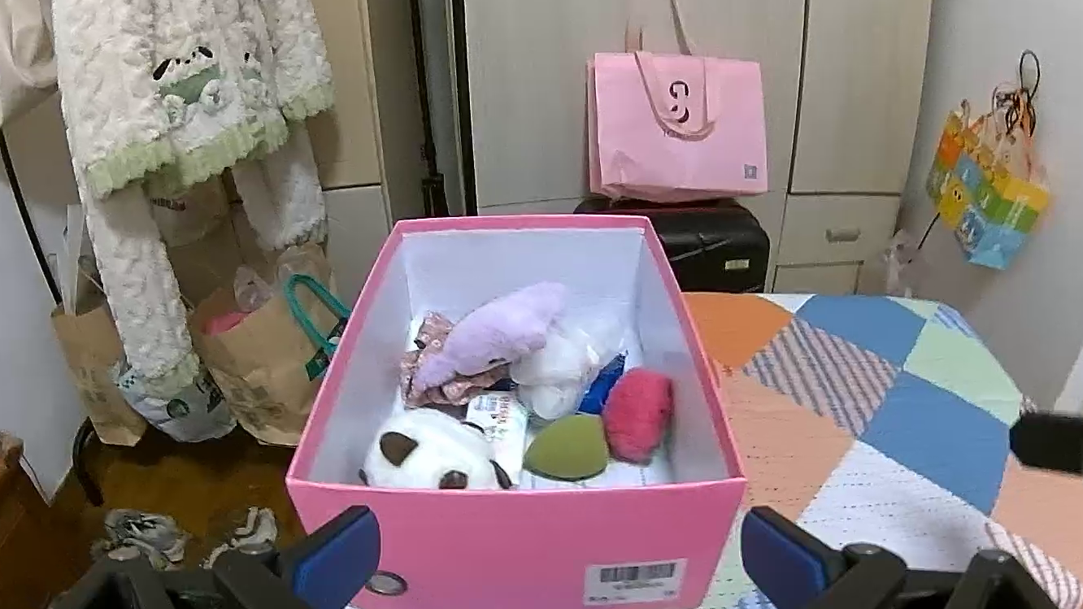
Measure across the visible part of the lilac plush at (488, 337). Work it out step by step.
Real size: about 3.8 cm
Edges: (476, 308), (499, 363)
Apparent size = sqrt((499 - 476)^2 + (363 - 308)^2) = 60 px
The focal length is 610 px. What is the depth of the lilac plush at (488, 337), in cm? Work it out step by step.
Depth = focal length * real size / apparent size = 610 * 3.8 / 60 = 38.6 cm
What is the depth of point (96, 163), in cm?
56.2
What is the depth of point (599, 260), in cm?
49.9
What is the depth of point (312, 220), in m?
1.185
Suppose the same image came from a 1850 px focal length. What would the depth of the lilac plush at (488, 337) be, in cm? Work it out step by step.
Depth = focal length * real size / apparent size = 1850 * 3.8 / 60 = 117.2 cm
